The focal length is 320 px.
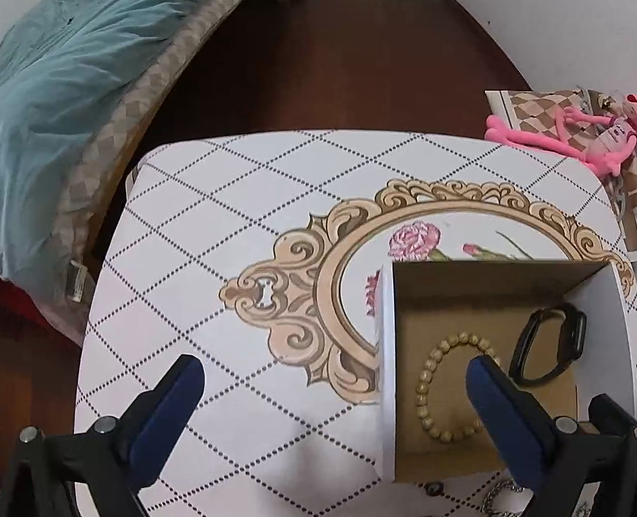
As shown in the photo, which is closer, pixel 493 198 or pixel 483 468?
pixel 483 468

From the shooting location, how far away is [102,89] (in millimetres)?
347

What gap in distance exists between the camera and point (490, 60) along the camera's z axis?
113.7cm

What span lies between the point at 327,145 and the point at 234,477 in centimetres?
31.3

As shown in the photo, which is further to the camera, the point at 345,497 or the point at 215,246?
the point at 215,246

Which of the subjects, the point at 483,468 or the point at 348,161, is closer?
the point at 483,468

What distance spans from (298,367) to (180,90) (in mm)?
1365

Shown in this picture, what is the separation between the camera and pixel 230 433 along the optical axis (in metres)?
0.20

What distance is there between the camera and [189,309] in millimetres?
248

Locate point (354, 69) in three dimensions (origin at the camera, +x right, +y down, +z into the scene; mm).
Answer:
(136, -754, 1106)

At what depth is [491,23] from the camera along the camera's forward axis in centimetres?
107.7

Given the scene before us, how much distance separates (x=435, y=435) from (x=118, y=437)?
19.8 centimetres

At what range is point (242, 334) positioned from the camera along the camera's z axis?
0.775 ft

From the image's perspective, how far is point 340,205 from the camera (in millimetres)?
280

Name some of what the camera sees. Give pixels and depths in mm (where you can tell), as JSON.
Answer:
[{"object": "silver chain bracelet", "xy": [500, 503]}, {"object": "wooden bead bracelet", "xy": [435, 378]}, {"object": "patterned table", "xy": [207, 247], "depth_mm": 273}, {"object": "black smart band", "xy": [549, 343]}, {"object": "open cardboard box", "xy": [491, 285], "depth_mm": 200}]

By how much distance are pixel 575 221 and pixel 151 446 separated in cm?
37.7

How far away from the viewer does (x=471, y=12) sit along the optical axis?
124.8 centimetres

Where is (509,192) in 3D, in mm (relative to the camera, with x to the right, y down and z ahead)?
(191, -68, 274)
